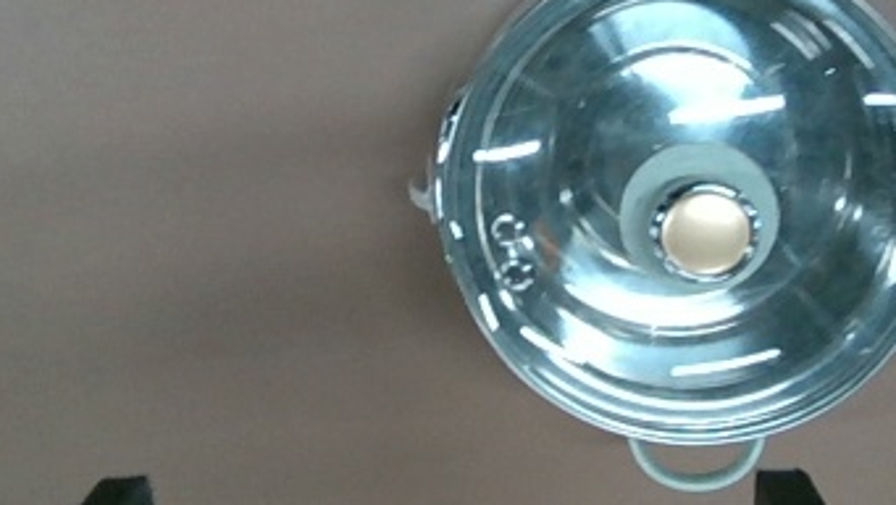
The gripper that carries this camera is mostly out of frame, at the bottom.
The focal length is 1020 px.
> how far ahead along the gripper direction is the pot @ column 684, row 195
27.6 cm
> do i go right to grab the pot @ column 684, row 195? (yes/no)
yes
